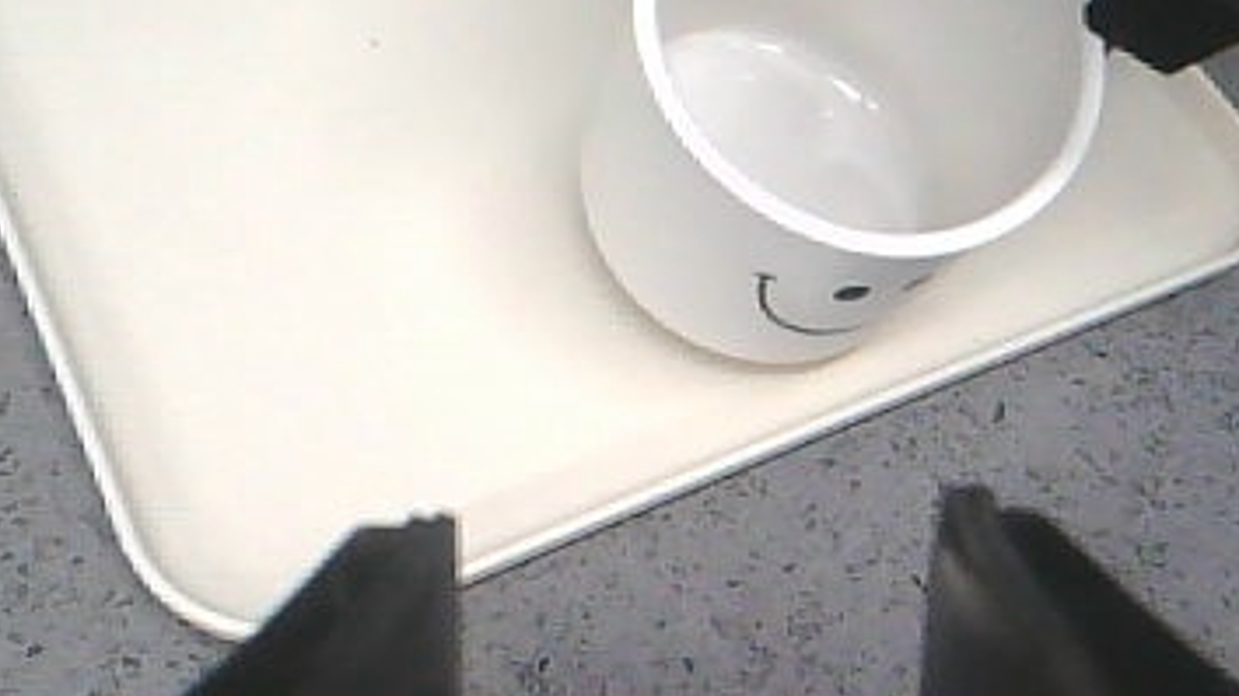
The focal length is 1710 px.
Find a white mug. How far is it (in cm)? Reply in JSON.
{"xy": [845, 96], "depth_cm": 40.0}
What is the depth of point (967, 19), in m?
0.37
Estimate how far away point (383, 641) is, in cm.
9.8
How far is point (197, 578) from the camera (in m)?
0.34
